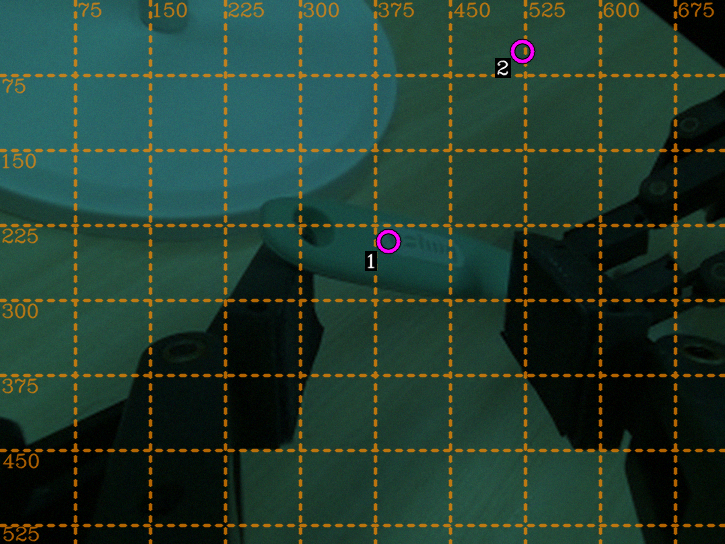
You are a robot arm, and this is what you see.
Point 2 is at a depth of 30.7 centimetres.
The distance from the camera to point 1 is 10.1 centimetres.
